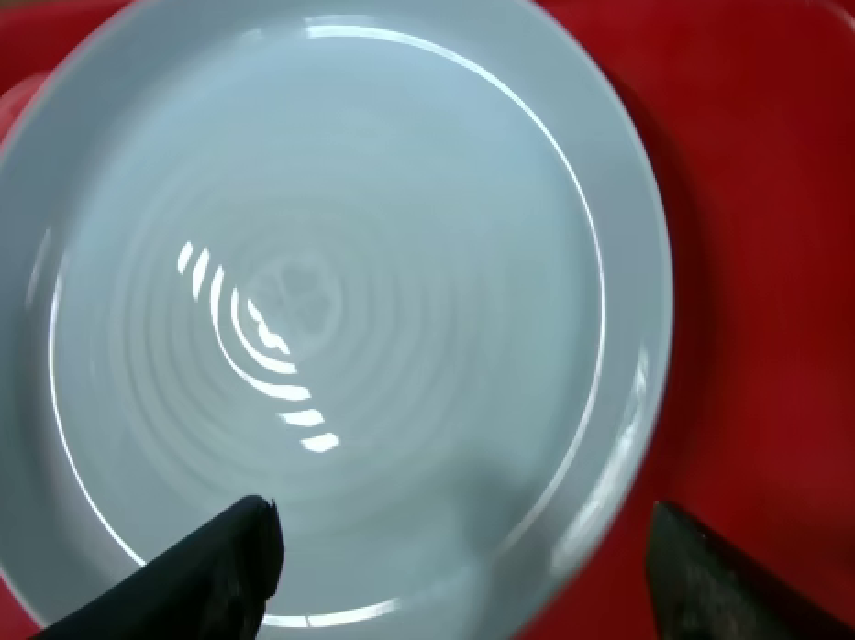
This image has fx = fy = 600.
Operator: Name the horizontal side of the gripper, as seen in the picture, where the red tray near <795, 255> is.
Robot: right
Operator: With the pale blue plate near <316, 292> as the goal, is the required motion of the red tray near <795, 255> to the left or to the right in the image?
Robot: left
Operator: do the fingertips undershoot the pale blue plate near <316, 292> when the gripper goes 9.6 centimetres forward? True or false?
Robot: false
